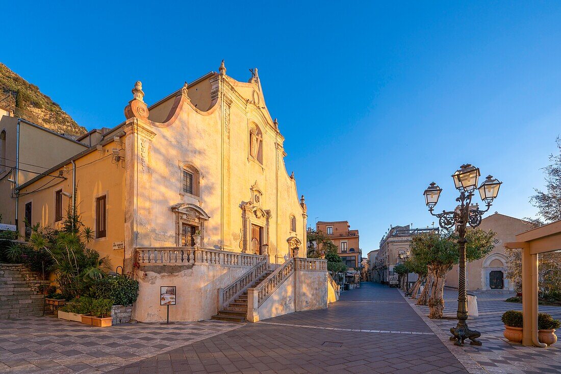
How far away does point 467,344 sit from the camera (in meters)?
9.02

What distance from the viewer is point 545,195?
18828 mm

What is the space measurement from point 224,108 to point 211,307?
38.5 feet

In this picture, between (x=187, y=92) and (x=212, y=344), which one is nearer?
(x=212, y=344)

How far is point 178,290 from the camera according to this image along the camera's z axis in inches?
497

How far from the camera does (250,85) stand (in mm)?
24125

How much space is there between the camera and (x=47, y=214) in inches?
755

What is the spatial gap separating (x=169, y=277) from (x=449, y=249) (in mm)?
11238

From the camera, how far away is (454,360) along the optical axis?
7434 millimetres

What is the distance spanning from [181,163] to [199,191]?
6.10 feet

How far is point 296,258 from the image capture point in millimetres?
17375

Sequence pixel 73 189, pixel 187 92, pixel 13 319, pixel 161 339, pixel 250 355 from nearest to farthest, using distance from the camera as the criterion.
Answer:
pixel 250 355 → pixel 161 339 → pixel 13 319 → pixel 73 189 → pixel 187 92

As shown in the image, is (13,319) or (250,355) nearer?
(250,355)

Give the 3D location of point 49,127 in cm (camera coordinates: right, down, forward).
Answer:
(-2568, -658, 3838)

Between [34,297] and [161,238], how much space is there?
611cm

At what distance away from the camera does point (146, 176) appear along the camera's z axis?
14125mm

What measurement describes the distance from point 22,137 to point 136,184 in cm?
1547

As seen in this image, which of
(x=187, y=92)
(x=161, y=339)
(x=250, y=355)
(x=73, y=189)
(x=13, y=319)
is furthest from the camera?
(x=187, y=92)

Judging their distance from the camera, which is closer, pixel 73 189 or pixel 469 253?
pixel 469 253

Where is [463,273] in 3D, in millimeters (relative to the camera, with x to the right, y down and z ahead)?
(4988, 2345, 9383)

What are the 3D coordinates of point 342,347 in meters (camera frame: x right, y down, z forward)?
(1.54, 4.00, 8.59)

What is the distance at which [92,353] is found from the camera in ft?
25.3

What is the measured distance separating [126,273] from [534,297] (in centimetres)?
1285
